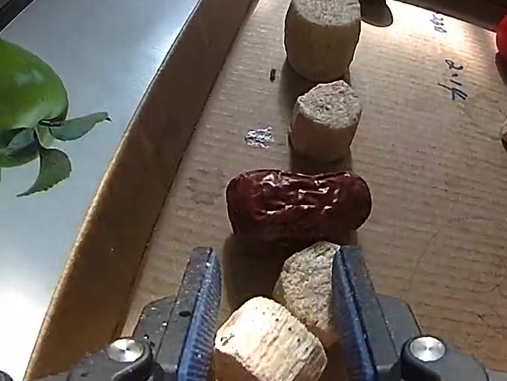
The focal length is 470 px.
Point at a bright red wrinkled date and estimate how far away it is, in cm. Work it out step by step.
Location: (276, 206)
Edge pixels: (227, 205), (371, 205)
Apparent span = 371 - 227 = 144 px
Physical span ≈ 4.3 cm
Depth = focal length * physical span / apparent span = 470 * 4.3 / 144 = 14.0 cm
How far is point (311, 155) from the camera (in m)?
0.164
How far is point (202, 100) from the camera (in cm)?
17.8
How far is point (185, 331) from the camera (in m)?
0.085
